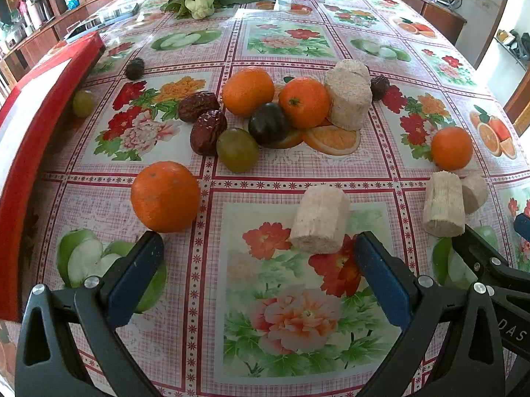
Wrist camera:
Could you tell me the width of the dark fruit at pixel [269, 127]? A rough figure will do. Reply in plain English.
Looks like 24 mm.
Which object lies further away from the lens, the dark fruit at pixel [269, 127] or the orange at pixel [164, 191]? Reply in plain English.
I think the dark fruit.
